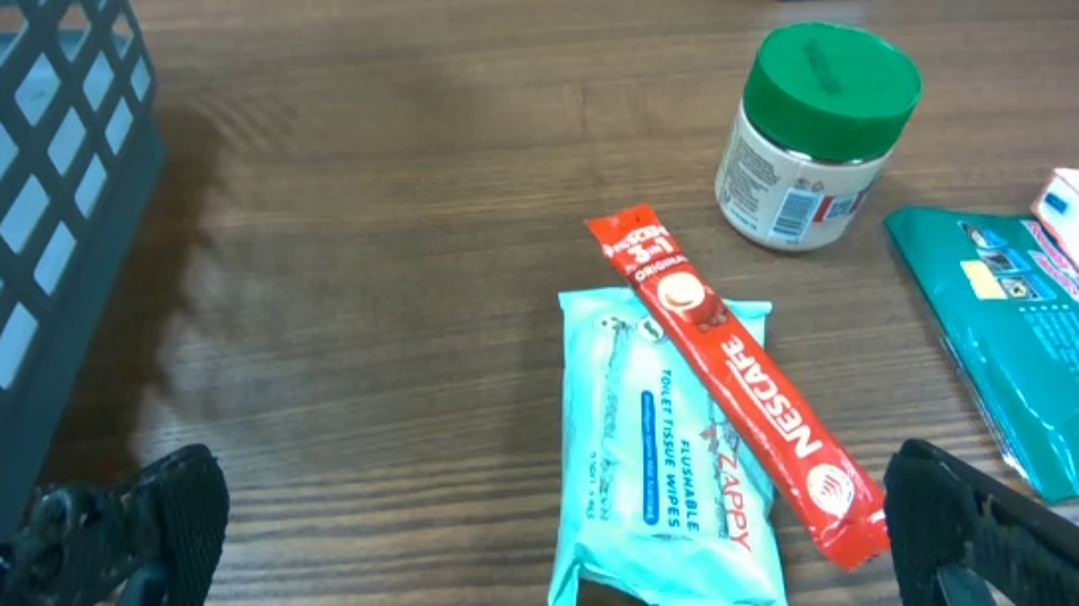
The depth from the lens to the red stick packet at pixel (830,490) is 0.199 metres.
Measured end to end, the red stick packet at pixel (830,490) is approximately 0.155 metres.
